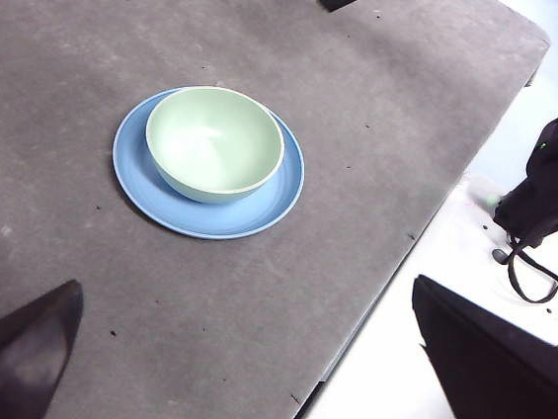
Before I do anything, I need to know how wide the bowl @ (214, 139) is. approx. 5.3 in
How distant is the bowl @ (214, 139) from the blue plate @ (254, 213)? approx. 4.1 in
